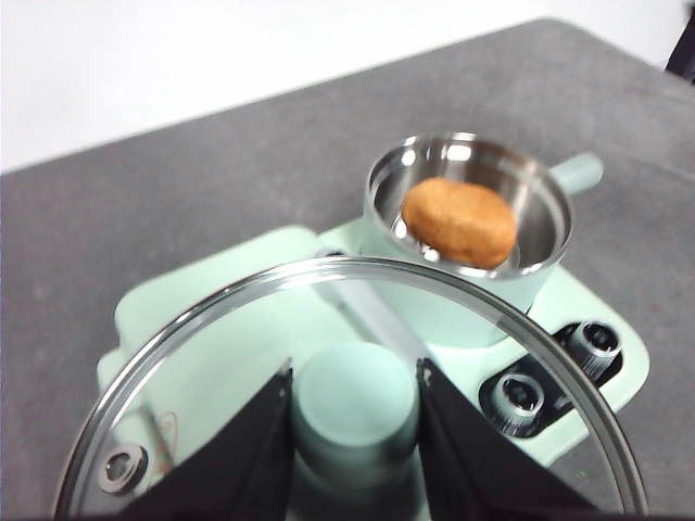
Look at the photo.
Give me the range from the camera to the spot at (40, 205). 53.8 centimeters
What's the camera depth reading for the spot at (123, 116)? 60.6 centimeters
Please report the distance between the lens and the orange-brown potato at (458, 223). 36.8 centimeters
How far is the spot at (15, 496) from me, looking through this camera? 34.6 centimeters
The spot at (484, 441) is how far from the camera? 8.3 centimeters
please estimate depth for the spot at (554, 499) 6.8 centimeters
What margin of depth does the spot at (585, 54) have over the spot at (450, 462)? 76.5 centimeters
